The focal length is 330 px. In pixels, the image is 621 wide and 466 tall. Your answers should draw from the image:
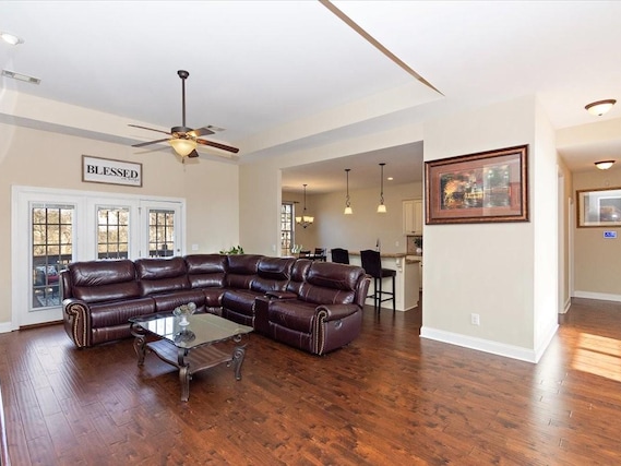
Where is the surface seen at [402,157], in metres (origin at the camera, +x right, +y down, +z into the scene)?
(1.62, -1.34, 5.96)

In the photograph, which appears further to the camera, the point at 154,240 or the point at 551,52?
the point at 154,240

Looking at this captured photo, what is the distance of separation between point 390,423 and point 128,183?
5.33 metres

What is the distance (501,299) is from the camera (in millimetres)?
3810

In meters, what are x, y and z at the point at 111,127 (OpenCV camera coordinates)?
(-3.00, -1.60, 4.85)

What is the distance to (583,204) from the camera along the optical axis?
22.7ft

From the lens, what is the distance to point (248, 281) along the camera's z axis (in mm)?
5340

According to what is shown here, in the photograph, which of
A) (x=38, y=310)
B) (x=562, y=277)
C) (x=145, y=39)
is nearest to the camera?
(x=145, y=39)

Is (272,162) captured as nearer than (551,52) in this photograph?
No

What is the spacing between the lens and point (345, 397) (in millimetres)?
2728

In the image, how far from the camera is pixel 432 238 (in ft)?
14.3

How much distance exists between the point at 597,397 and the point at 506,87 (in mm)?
2940

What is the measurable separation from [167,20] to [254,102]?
181cm

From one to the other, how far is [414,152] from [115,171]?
495cm

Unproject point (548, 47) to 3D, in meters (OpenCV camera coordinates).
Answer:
(1.90, -1.49, 2.73)

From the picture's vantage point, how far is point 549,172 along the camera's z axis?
14.1 feet

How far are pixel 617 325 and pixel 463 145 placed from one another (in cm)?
357

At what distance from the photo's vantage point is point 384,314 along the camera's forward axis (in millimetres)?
5562

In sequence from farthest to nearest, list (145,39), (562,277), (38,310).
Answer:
(562,277)
(38,310)
(145,39)

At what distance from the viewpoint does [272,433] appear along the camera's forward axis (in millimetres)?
2235

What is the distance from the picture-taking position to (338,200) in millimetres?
11018

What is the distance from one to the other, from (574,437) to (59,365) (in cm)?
447

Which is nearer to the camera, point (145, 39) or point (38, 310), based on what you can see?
point (145, 39)
